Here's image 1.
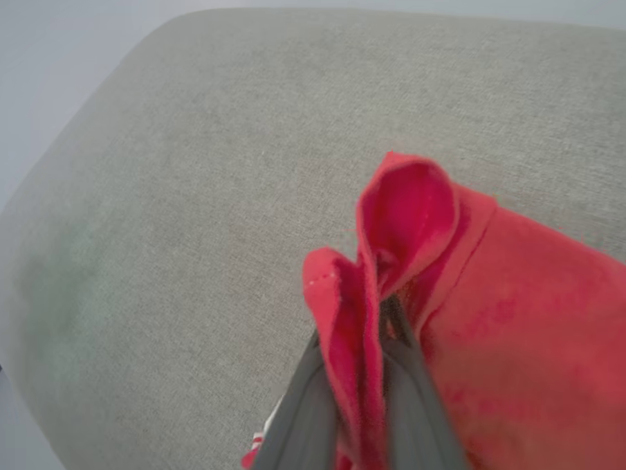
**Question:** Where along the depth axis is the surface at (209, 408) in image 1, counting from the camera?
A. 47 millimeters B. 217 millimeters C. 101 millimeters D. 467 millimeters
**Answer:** B.

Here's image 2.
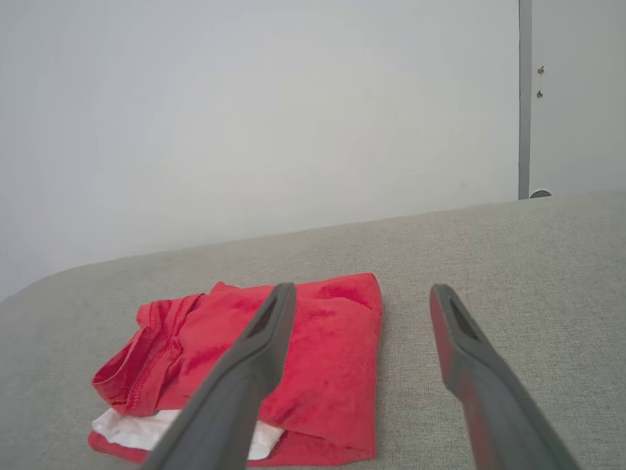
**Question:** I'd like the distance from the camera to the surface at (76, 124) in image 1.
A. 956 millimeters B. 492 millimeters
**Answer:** B.

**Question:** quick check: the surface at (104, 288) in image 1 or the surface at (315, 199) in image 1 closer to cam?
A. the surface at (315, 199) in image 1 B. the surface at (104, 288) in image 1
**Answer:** A.

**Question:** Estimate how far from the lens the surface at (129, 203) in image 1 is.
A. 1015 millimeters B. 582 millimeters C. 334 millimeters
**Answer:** C.

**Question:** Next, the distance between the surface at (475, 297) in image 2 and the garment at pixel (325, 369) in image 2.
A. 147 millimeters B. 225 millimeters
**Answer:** A.

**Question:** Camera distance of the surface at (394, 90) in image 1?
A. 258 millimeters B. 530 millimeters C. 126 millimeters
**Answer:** A.

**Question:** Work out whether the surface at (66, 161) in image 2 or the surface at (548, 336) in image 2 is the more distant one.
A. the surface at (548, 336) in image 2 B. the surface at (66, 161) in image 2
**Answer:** B.

